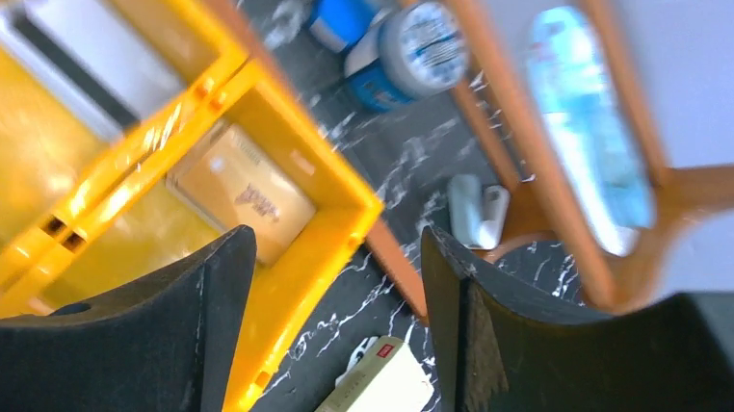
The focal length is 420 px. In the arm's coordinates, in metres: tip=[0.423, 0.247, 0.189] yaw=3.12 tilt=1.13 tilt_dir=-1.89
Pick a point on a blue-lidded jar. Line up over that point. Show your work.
Blue-lidded jar: at (406, 61)
Spot straight below the gripper: (218, 246)
Error right in the image ~ 0.095 m
Error up in the image ~ 0.121 m
Image right, in the arm's axes = (cos(yaw), sin(yaw)) = (cos(3.12), sin(3.12)) = (-1.000, 0.022)
Image up, in the arm's axes = (-sin(yaw), cos(yaw)) = (-0.022, -1.000)
Move = error right * image right + error up * image up = 0.095 * (-1.000, 0.022) + 0.121 * (-0.022, -1.000) = (-0.098, -0.119) m
New position = tip + move = (0.423, 0.247) + (-0.098, -0.119) = (0.325, 0.128) m
Distance to move = sqrt((-0.098)**2 + (-0.119)**2) = 0.154 m
Already lined up (within 0.02 m)? 0.154 >= 0.02, so no
